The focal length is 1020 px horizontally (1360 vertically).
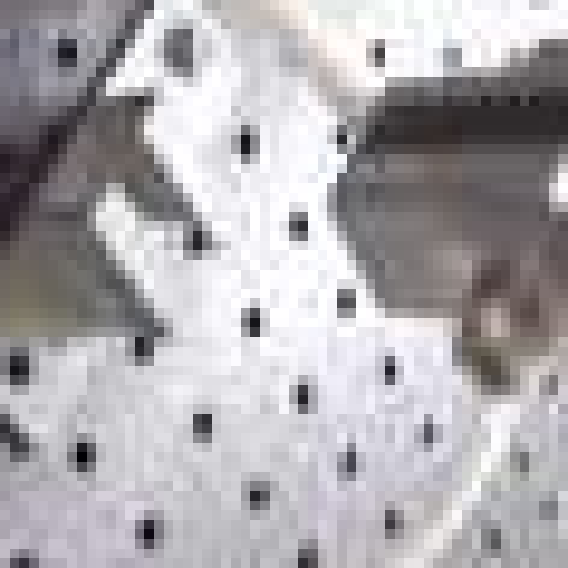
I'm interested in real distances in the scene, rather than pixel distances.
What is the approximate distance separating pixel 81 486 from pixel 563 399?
20.9cm

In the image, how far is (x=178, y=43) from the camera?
0.24m

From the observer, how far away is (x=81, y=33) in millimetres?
227

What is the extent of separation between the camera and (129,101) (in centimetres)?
21.4

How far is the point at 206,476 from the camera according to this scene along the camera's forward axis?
257 mm

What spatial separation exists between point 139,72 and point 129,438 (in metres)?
0.07

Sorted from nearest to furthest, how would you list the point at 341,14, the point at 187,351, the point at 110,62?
1. the point at 110,62
2. the point at 187,351
3. the point at 341,14

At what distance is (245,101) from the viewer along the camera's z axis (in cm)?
26.2

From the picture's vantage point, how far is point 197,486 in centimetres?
25.5

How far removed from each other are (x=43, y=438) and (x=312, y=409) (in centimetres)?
8.7

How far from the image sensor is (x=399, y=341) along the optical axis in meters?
0.31

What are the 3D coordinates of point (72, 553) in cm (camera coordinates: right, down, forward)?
(-4.9, 4.8, 23.1)

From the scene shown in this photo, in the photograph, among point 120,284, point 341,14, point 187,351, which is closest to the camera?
point 120,284

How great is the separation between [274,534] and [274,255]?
0.06 meters

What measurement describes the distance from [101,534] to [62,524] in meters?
0.01

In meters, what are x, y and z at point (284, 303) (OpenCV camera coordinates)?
(0.000, 0.004, 0.273)

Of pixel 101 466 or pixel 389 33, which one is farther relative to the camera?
pixel 389 33

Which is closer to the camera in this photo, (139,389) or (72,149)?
(72,149)

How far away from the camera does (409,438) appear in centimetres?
31.1

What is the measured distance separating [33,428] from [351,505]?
110 mm

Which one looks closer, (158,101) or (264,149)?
(158,101)

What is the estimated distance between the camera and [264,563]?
0.894 feet

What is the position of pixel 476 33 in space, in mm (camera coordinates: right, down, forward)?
(65, -62, 330)
